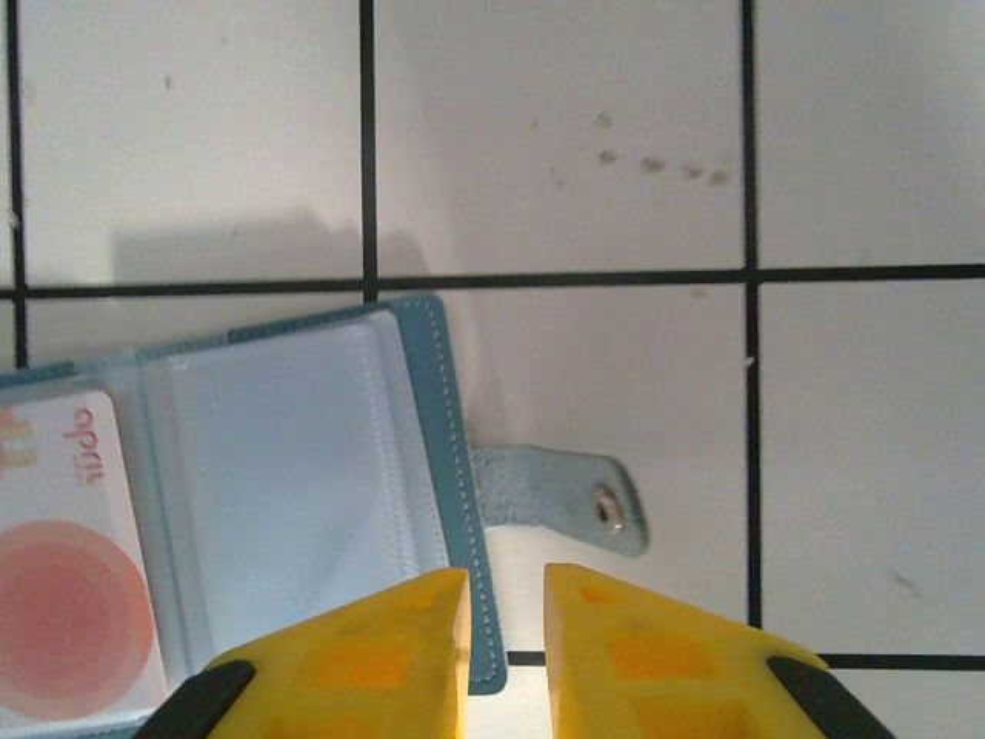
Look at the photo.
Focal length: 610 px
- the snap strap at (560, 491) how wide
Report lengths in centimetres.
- About 2.1 cm
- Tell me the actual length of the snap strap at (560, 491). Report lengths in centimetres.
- About 4.5 cm
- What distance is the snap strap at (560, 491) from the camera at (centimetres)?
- About 15.6 cm
